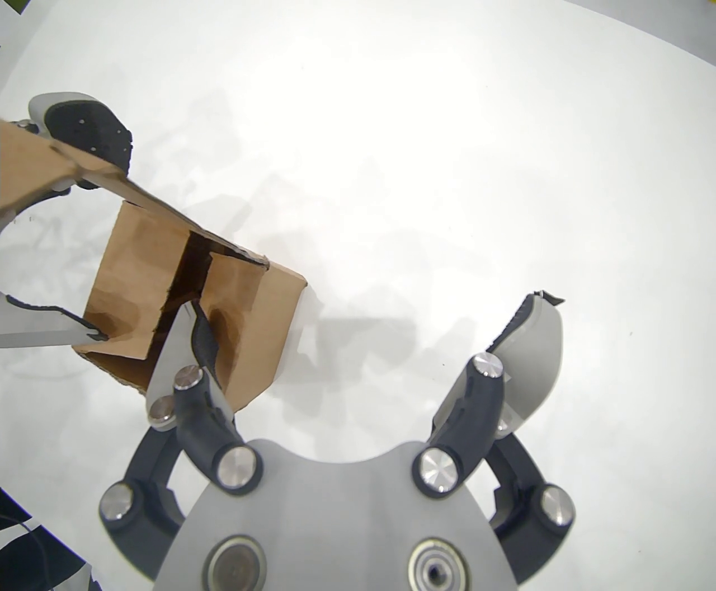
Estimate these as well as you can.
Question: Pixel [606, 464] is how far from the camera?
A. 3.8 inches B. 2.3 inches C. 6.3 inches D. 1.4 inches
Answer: C

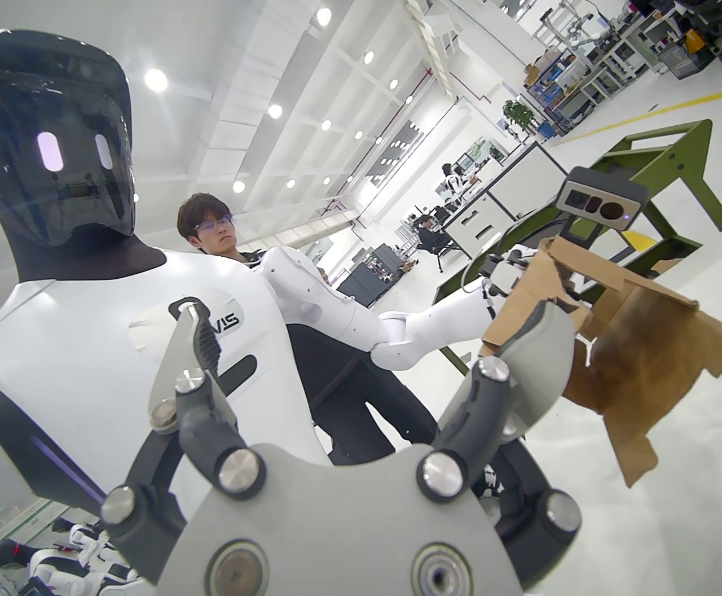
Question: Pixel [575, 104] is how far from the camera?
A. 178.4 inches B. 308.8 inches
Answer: A

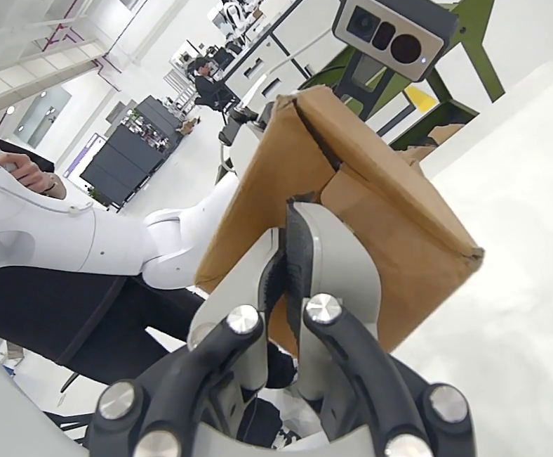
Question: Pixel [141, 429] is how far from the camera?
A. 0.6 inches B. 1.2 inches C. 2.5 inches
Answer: C

